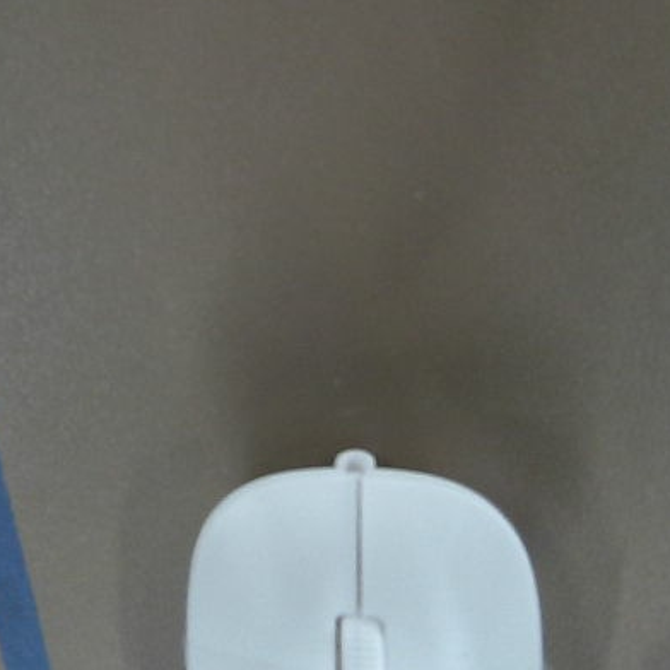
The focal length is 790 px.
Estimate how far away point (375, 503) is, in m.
0.125
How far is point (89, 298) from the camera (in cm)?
12.9
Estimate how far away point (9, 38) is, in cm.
11.1
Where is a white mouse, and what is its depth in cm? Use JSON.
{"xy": [363, 607], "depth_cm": 12.7}
